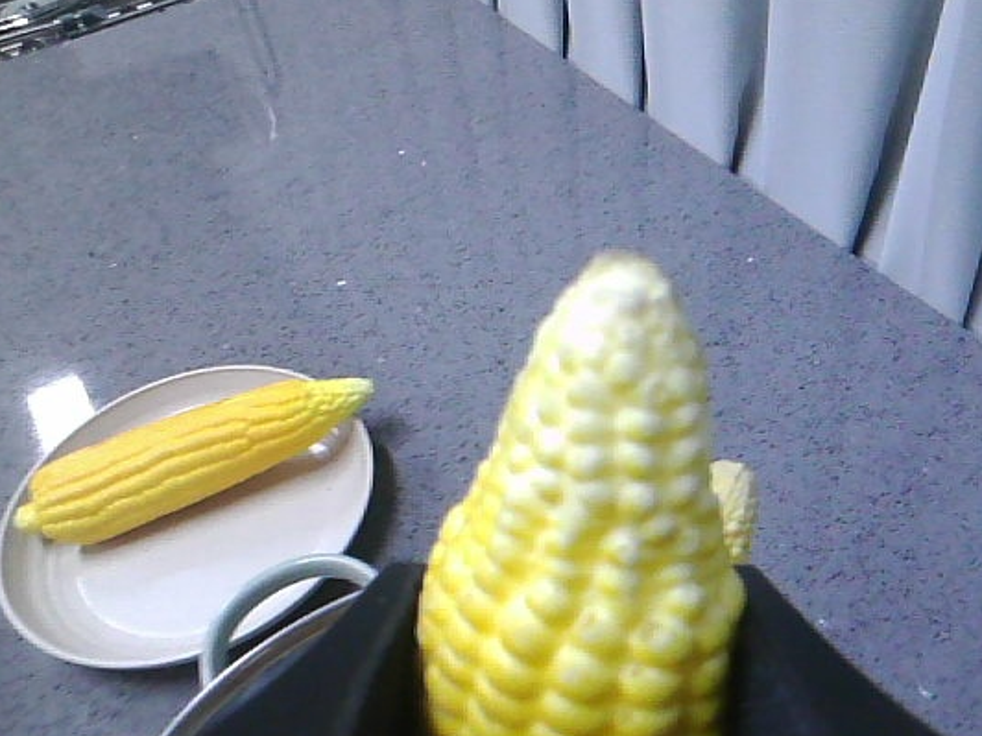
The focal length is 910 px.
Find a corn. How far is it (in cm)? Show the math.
Position in the image: (161, 467)
Opposite edges: (178, 414), (210, 494)
Span in the image = √((210 − 178)² + (494 − 414)²) = 86 px
Real span ≈ 4.6 cm
Depth = focal length × real span ÷ span in the image = 910 × 4.6 ÷ 86 = 48.7 cm
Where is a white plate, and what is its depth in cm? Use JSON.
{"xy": [128, 602], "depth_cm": 47.0}
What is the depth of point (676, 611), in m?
0.090
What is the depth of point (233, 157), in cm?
77.7
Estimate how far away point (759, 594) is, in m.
0.107
